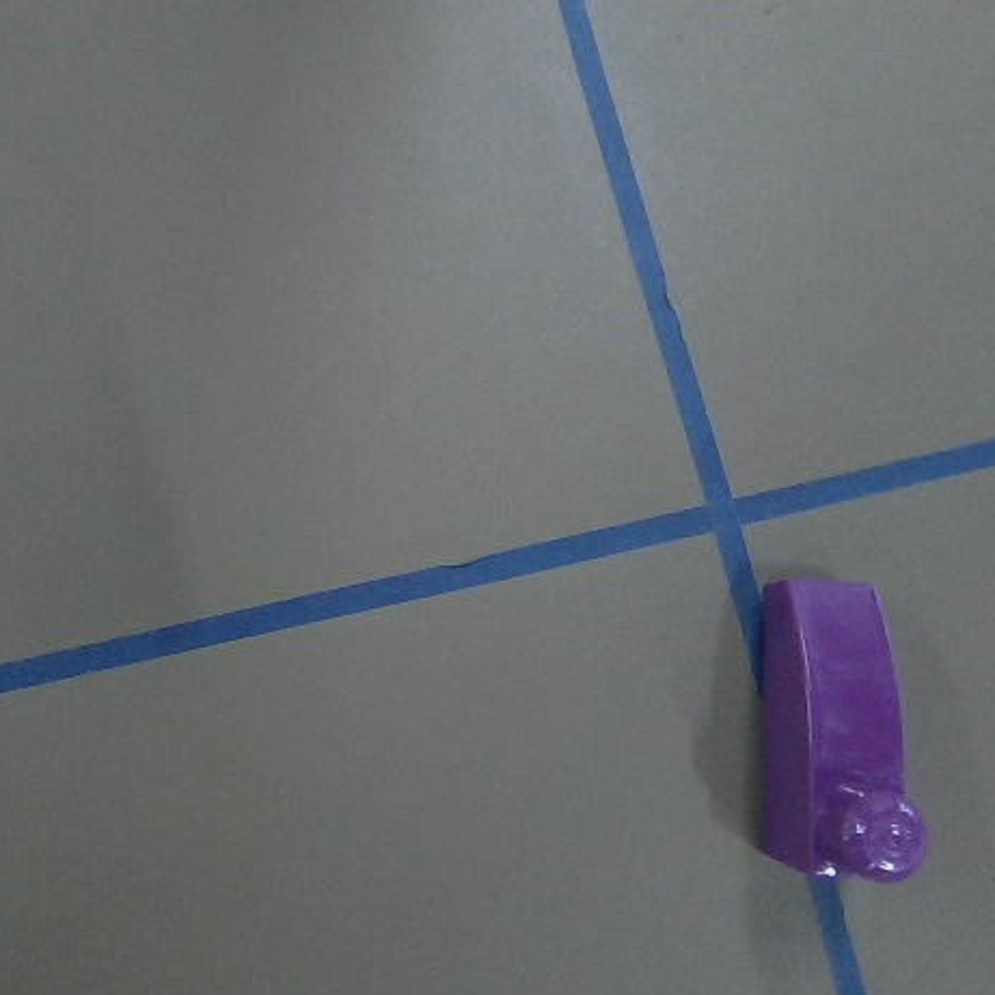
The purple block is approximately 42 millimeters in width.
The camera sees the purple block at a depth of 309 millimeters.
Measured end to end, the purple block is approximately 92 millimeters.
